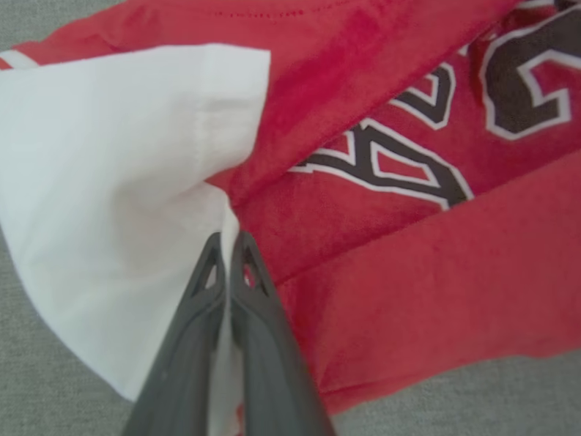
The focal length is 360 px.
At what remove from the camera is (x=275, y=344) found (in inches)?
2.67

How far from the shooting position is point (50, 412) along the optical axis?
0.347 feet

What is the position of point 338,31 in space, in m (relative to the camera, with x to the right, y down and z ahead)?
(0.014, -0.054, 0.106)

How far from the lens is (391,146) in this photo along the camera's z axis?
0.12 metres

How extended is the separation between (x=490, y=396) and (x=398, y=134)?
85 millimetres

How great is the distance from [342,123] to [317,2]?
0.03 m

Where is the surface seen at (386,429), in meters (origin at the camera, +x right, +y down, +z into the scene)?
(0.028, 0.064, 0.116)

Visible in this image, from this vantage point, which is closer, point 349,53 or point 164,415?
point 164,415

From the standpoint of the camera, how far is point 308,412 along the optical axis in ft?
0.19

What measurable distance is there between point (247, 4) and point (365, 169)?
2.42 inches

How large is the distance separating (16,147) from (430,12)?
0.387ft

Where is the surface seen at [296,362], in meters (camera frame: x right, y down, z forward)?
(0.001, 0.025, 0.065)

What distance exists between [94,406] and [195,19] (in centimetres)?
12.5

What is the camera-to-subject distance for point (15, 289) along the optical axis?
108mm

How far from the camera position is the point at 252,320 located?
73 millimetres

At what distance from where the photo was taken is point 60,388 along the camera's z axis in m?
0.11

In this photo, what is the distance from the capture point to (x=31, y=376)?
106mm

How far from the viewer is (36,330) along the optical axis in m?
0.11

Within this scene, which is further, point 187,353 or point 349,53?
point 349,53

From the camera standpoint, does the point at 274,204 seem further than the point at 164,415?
Yes
